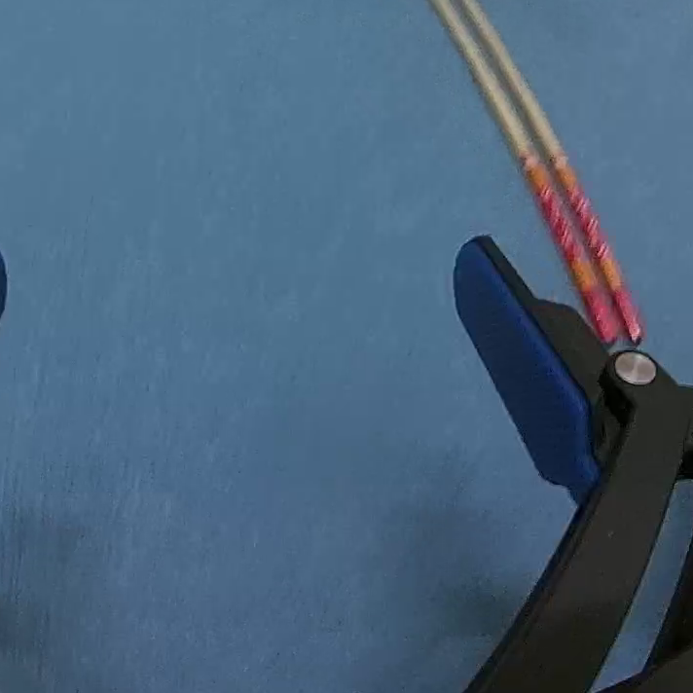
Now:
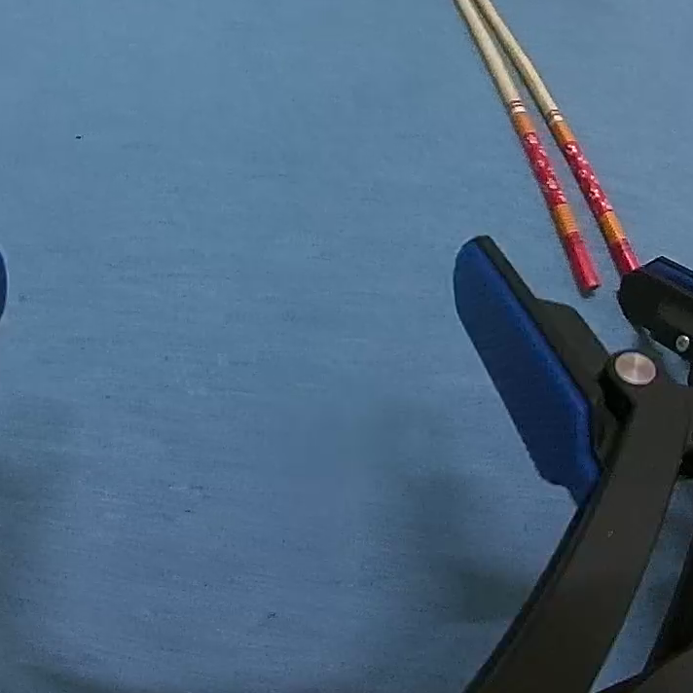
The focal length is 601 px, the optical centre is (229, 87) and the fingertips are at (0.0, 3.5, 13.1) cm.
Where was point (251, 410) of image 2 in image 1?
[259, 446]
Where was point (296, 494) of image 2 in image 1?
[302, 525]
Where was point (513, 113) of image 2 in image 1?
[515, 153]
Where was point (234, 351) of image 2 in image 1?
[241, 389]
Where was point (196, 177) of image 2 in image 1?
[203, 221]
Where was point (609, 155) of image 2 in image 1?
[607, 188]
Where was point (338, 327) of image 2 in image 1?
[342, 364]
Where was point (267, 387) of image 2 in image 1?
[274, 424]
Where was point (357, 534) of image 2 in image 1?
[361, 562]
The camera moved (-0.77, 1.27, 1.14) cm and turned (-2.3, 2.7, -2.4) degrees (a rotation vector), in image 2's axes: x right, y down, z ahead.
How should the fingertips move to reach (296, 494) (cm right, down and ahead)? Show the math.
Match in image 1: (302, 525)
Lens distortion: significant, but it mostly cancels in the depth
With the camera's turn undone = (302, 525) rotated by (2.3, -2.7, 2.4) degrees = (254, 490)
Disparity in x = 254 - 296 = -42 px
Pixels from centre = 254 - 229 = 25 px
Depth = (focal length × move right - pixels from centre × move ahead) / disparity = (601 × (-0.77) - 25 × 1.14) / (-42) = (-462.77 - 28.5) / (-42) = -491.27 / (-42) = 11.7 cm
Right of the camera ≈ 1.6 cm
Down from the camera ≈ 9.6 cm
Offset = (right, down, depth) - fingertips = (1.6, 9.6, 11.7) - (0.0, 3.5, 13.1) = (1.6, 6.1, -1.4) cm
Between the fingers? no
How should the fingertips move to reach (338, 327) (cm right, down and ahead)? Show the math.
Match in image 1: (342, 364)
Lens distortion: too large to triangulate
Depth ≈ 16.2 cm
Right of the camera ≈ 3.1 cm
Down from the camera ≈ 7.0 cm
Offset = (right, down, depth) - fingertips = (3.1, 7.0, 16.2) - (0.0, 3.5, 13.1) = (3.1, 3.5, 3.1) cm
Between the fingers? no
